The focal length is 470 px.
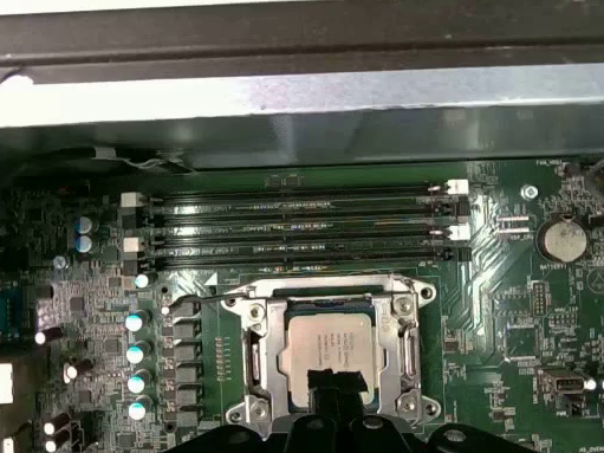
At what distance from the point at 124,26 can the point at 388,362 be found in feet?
0.609

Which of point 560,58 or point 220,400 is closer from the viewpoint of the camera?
point 560,58

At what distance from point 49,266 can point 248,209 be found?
10.1 centimetres

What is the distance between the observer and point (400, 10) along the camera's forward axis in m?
0.075

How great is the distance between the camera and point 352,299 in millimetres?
220

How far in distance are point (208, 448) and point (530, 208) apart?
18.7 cm

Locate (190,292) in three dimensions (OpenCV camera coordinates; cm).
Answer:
(-5.3, 3.2, 22.7)

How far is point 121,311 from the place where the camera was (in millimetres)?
227

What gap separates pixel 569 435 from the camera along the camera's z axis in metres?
0.226

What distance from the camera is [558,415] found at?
0.740ft

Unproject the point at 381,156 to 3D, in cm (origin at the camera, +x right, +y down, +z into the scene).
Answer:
(3.5, -3.1, 20.5)

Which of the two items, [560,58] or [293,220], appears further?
[293,220]

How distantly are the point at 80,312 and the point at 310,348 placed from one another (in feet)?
0.368

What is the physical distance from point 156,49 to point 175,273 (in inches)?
6.45

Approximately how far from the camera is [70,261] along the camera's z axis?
0.227m

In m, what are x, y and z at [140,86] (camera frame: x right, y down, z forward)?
(-0.027, -0.023, 0.077)

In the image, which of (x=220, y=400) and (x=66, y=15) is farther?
(x=220, y=400)

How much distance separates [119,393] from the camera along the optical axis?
8.97 inches

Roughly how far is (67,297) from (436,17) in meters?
0.216

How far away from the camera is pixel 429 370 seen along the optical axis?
0.742 ft

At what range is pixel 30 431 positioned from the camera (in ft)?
0.737
